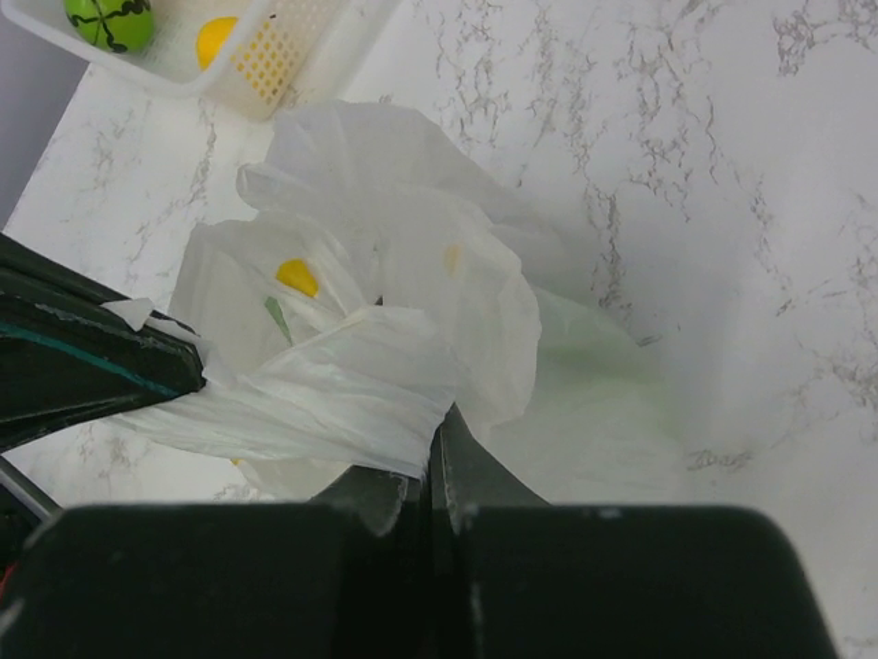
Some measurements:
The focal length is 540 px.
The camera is 15.3 inches above the table.
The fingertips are 9.7 inches off the table.
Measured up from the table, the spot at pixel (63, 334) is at 12.2 inches.
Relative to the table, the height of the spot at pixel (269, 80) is 1.5 inches.
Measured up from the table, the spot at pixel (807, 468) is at 0.0 inches.
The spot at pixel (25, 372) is 12.2 inches above the table.
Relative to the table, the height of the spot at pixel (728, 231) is 0.0 inches.
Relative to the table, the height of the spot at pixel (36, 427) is 11.9 inches.
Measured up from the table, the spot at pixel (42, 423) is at 11.9 inches.
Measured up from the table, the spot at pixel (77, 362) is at 12.0 inches.
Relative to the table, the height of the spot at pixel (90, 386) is 11.8 inches.
